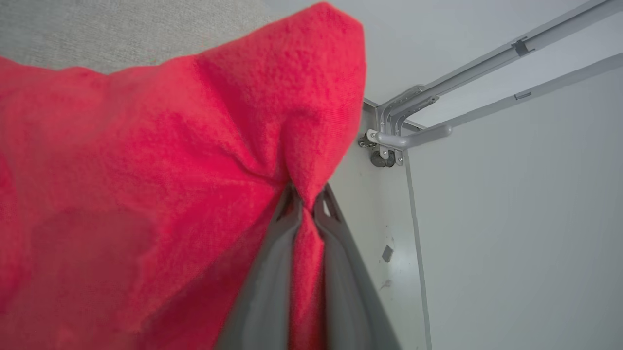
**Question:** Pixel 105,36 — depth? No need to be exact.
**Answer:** 160 millimeters

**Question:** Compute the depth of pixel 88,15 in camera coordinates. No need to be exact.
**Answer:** 156 millimeters

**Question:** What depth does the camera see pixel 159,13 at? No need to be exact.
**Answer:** 189 millimeters

